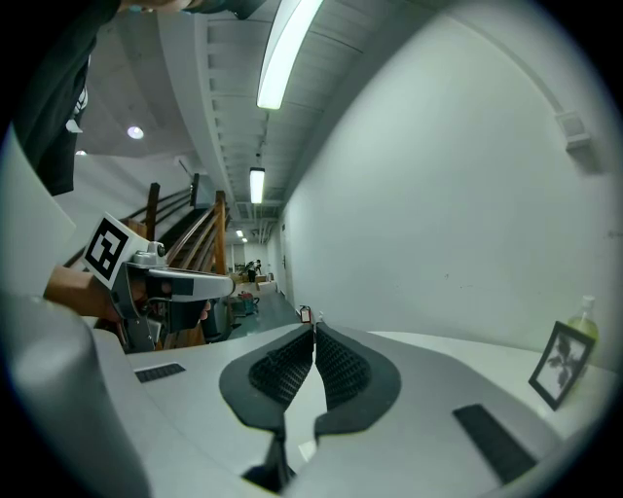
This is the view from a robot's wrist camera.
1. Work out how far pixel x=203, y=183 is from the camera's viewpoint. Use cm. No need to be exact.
That's 372 cm.
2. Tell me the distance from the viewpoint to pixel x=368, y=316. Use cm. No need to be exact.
Close to 87 cm.
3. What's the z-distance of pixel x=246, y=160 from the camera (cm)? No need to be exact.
Roughly 195 cm.
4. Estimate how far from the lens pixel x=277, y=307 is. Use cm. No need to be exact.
Maybe 315 cm.
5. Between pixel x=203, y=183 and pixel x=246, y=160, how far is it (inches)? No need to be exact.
My estimate is 123 in.
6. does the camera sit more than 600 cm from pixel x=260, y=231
no
